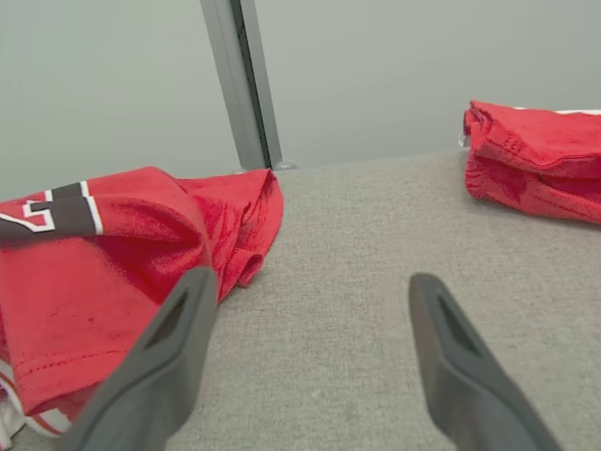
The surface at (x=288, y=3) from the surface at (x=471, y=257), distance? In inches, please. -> 18.7 inches
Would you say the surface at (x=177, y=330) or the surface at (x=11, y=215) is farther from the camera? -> the surface at (x=11, y=215)
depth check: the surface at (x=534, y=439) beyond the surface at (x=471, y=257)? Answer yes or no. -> no
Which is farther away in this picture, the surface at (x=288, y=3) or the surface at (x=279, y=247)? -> the surface at (x=288, y=3)
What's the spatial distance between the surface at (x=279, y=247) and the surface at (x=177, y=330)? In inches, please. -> 8.6 inches
